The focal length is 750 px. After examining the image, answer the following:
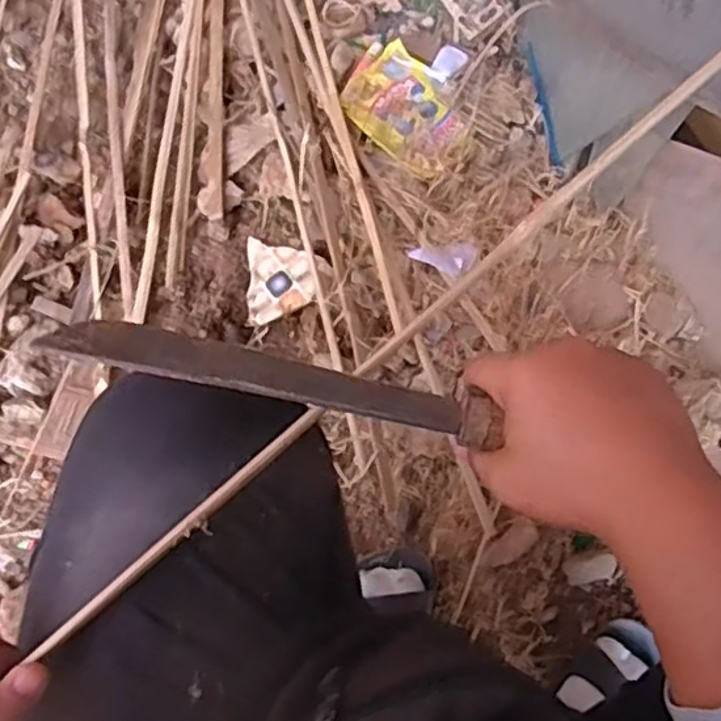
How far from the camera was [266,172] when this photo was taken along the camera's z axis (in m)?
0.96

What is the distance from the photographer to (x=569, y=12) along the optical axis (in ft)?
2.76

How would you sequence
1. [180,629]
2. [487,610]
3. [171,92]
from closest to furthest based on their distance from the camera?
[180,629], [487,610], [171,92]

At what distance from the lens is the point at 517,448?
0.36 metres

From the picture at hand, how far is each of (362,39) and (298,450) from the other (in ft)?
2.31

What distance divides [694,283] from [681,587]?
0.61 metres

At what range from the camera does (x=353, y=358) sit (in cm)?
84.1

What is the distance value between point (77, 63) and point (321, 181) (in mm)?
403

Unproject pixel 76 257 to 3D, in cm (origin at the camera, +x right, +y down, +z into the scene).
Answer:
(-34.4, -12.2, 96.2)

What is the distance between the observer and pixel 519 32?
974mm

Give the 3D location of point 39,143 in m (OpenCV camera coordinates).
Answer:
(-0.407, -0.273, 1.026)

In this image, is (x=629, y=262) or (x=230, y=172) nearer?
(x=629, y=262)

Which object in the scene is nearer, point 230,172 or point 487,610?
point 487,610

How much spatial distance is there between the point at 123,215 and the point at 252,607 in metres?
0.66

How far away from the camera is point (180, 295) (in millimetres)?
925

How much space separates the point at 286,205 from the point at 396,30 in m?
0.27

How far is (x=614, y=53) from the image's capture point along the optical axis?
0.81m

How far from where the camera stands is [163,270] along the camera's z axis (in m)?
0.93

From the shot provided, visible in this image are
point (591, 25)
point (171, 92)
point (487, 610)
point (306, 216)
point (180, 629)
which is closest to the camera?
point (180, 629)

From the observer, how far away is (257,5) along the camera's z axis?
103.8cm

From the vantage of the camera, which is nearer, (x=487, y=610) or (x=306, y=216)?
(x=487, y=610)

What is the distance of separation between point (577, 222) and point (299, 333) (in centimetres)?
34.9

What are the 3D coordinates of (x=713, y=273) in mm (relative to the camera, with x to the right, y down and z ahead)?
(383, -93, 808)
